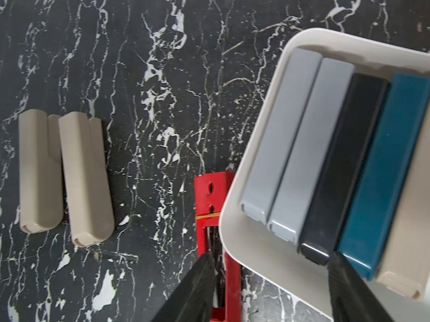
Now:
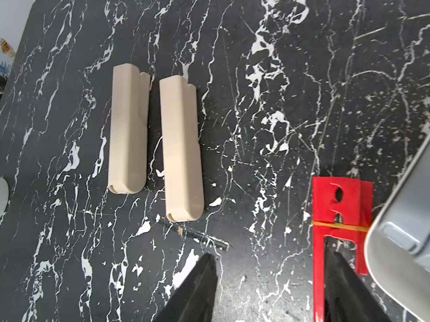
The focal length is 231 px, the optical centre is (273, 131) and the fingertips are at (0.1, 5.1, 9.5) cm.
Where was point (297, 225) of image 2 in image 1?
[191, 224]
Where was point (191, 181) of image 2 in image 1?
[94, 205]
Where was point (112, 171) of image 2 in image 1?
[23, 212]
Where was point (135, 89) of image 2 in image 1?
[42, 131]
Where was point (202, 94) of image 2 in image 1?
[106, 125]
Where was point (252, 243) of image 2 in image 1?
[157, 250]
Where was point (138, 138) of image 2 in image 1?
[50, 176]
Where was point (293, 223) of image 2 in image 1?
[188, 223]
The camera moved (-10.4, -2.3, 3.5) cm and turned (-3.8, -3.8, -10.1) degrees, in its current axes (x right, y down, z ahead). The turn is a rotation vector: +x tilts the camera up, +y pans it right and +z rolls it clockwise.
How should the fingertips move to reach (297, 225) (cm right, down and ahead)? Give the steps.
In image 1: (191, 224)
Lens distortion: small
With the camera's turn undone = (191, 224) rotated by (3.8, 3.8, 10.1) degrees = (196, 191)
Shift in x = 196 - 297 = -101 px
Pixels from centre = 196 - 273 = -77 px
Depth = (focal length × move right - pixels from centre × move ahead) / shift = (231 × (-10.4) - (-77) × 3.5) / (-101) = (-2402.4 - (-269.5)) / (-101) = -2132.9 / (-101) = 21.1 cm
Right of the camera ≈ 2.2 cm
Down from the camera ≈ 8.0 cm
From the fingertips = (right, down, depth) - fingertips = (2.2, 8.0, 21.1) - (0.1, 5.1, 9.5) = (2.1, 2.9, 11.6) cm
If I closed now, would that point be between the fingertips? no
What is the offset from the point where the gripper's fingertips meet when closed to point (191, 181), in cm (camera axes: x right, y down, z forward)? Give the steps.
In image 1: (94, 205)
Lens distortion: small
With the camera's turn undone = (94, 205) rotated by (3.8, 3.8, 10.1) degrees = (111, 156)
Shift in x = 111 - 191 = -80 px
Pixels from centre = 111 - 273 = -162 px
Depth = (focal length × move right - pixels from centre × move ahead) / shift = (231 × (-10.4) - (-162) × 3.5) / (-80) = (-2402.4 - (-567)) / (-80) = -1835.4 / (-80) = 22.9 cm
Right of the camera ≈ -8.2 cm
Down from the camera ≈ 4.5 cm
From the fingertips = (right, down, depth) - fingertips = (-8.2, 4.5, 22.9) - (0.1, 5.1, 9.5) = (-8.3, -0.6, 13.4) cm
If I closed now, would that point be between the fingertips? no
